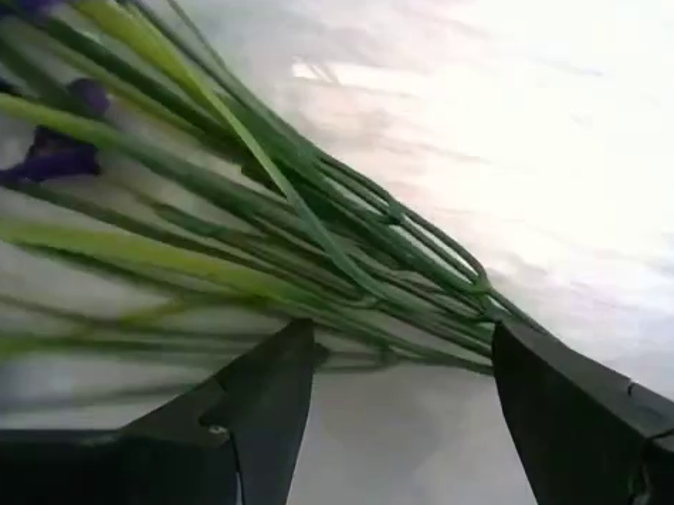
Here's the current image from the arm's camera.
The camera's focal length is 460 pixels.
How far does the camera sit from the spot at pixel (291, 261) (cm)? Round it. 12 cm
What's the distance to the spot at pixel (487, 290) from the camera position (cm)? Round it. 12 cm
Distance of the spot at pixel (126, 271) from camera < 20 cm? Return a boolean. true
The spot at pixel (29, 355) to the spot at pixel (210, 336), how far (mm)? 46 mm
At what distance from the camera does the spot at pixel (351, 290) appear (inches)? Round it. 5 in
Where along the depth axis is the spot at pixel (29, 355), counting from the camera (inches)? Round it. 5 in
